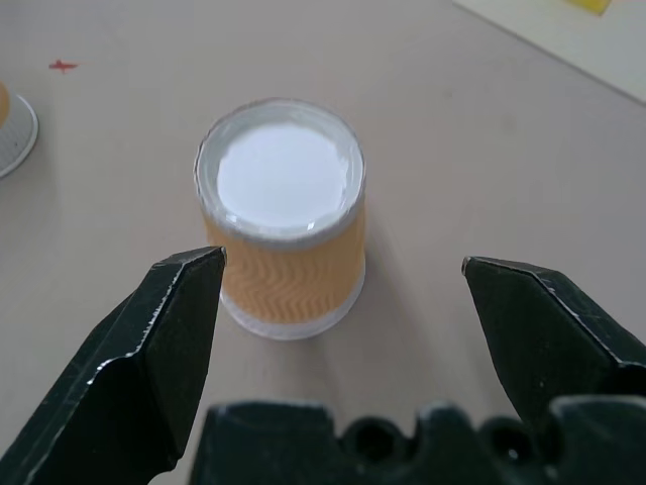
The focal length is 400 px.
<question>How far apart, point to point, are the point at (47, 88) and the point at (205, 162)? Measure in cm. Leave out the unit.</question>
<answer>18.3</answer>
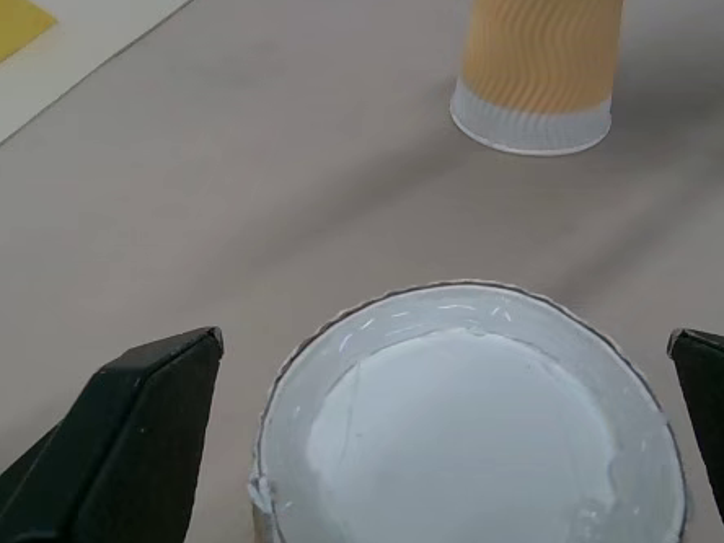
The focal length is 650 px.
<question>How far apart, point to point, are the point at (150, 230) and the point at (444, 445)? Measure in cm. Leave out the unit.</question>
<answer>18.4</answer>
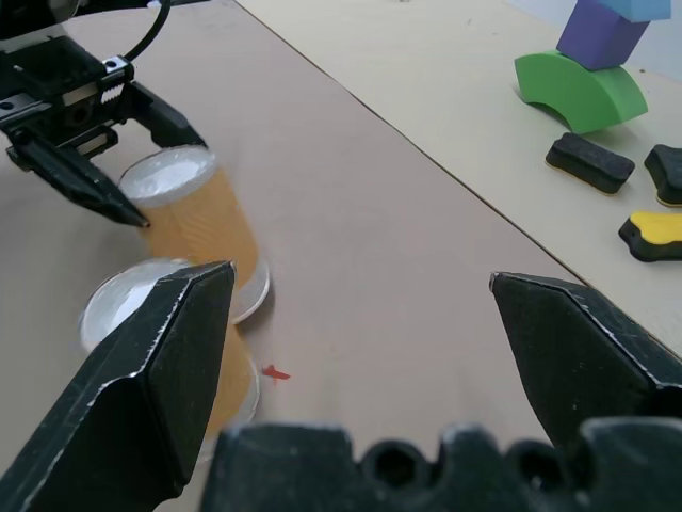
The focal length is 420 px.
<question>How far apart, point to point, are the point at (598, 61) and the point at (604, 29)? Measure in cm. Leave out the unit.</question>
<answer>2.7</answer>
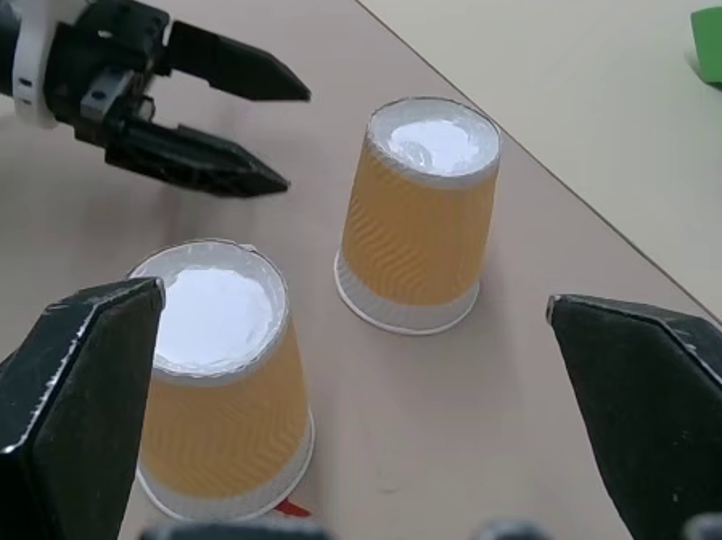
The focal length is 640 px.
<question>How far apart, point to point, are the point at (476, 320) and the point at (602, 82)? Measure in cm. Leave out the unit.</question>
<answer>24.0</answer>
